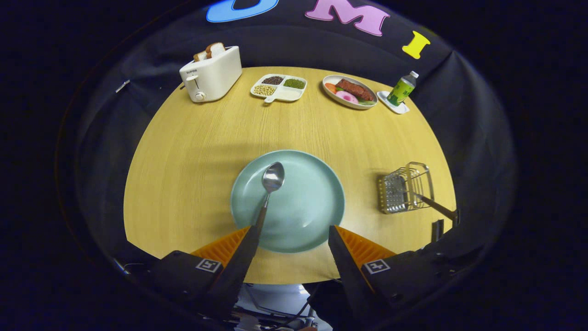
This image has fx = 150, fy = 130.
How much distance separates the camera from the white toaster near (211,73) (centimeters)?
Maybe 26.2 cm.
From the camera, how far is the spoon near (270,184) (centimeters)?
That's 28.2 cm.
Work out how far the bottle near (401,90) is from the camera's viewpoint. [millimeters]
Around 363 mm.
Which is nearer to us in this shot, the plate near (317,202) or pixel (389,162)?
That's the plate near (317,202).
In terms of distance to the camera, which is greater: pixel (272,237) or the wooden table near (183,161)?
Probably the wooden table near (183,161).
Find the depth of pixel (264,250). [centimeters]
Estimated at 24.0 cm.
